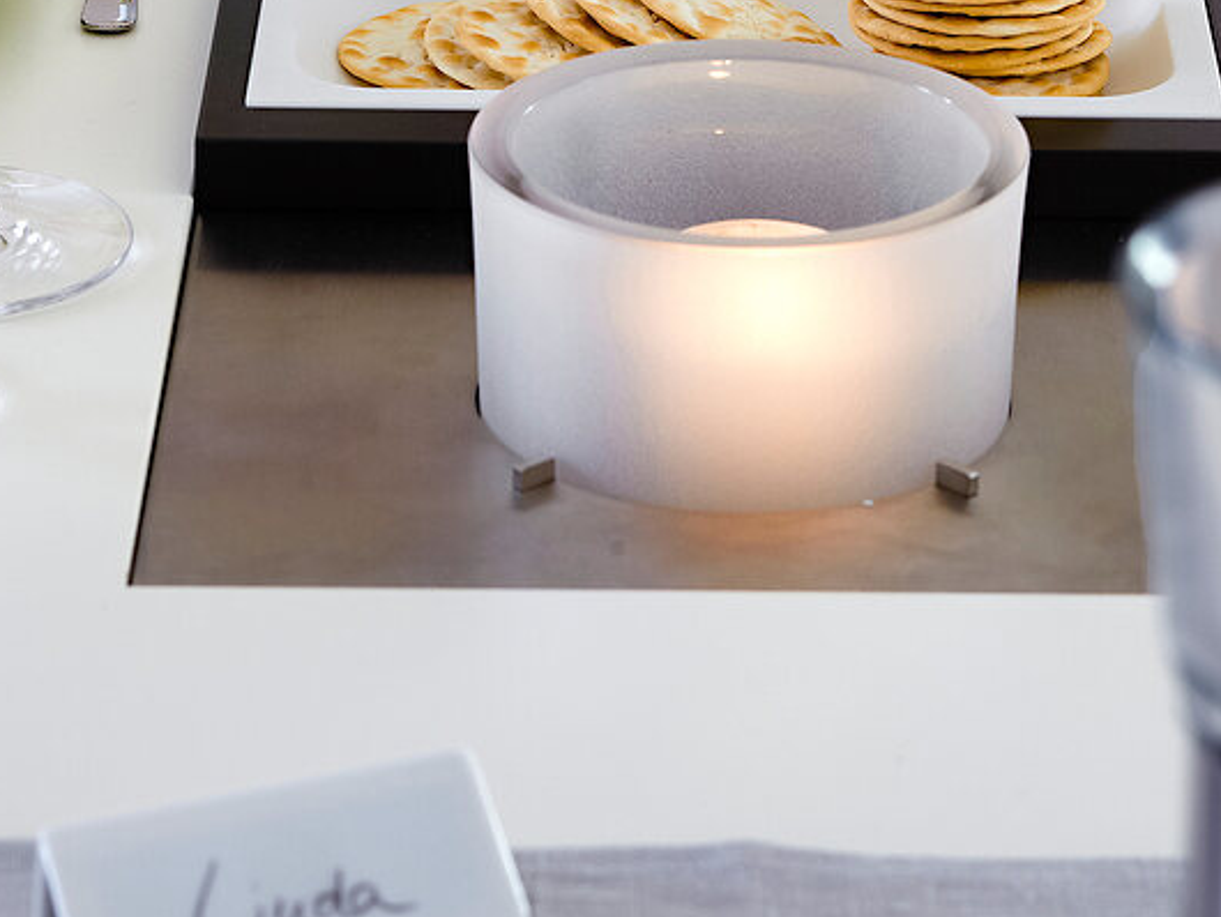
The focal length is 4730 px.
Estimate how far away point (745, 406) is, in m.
1.000
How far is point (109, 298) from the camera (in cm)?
107.0
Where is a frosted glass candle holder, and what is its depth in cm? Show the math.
Pixel: (747, 273)
Edges: (480, 268), (1017, 277)
Size in the image = sqrt((1017 - 480)^2 + (277 - 268)^2) = 537 px
Actual size: about 11.4 cm
Depth = focal length * actual size / size in the image = 4730 * 11.4 / 537 = 100.4 cm
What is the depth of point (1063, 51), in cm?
112.6
